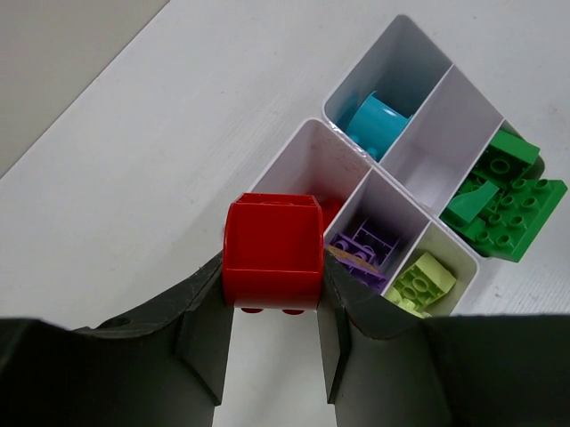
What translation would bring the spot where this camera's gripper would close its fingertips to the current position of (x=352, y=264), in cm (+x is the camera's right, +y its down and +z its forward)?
(4.6, 1.2, 6.6)

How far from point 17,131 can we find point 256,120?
25.4cm

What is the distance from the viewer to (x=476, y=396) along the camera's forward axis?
0.030 meters

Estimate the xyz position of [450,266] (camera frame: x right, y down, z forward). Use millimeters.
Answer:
(127, 38, 272)

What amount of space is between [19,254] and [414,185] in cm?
40.3

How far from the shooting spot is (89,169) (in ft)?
1.224

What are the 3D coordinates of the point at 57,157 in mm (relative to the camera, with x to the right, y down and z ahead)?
(-254, -68, 381)

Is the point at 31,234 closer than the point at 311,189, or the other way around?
the point at 311,189

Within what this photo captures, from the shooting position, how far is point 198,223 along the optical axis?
345mm

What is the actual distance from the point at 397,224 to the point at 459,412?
0.245 meters

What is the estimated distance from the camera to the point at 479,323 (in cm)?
3.3

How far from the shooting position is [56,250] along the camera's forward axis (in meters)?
0.351

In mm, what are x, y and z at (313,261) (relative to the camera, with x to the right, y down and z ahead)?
(9, 15, 118)

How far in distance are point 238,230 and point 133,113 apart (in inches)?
13.01

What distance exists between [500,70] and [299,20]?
225 millimetres

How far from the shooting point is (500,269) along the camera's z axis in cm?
30.5

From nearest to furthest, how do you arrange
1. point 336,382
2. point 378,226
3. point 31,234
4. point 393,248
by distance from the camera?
point 336,382 → point 393,248 → point 378,226 → point 31,234

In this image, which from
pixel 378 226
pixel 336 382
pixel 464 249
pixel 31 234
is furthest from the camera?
pixel 31 234

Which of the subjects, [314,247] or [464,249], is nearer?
[314,247]

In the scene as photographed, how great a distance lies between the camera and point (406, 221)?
255mm

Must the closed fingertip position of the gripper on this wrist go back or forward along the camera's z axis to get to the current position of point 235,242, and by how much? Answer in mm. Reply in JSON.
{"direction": "back", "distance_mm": 28}

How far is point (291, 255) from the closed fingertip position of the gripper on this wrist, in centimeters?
3.1

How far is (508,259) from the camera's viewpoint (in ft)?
0.742

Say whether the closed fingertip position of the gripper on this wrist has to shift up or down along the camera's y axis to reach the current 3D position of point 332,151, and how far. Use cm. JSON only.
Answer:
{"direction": "up", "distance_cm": 6.1}

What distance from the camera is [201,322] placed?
91mm

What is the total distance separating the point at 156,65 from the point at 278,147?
0.182 meters

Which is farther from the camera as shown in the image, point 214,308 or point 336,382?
point 214,308
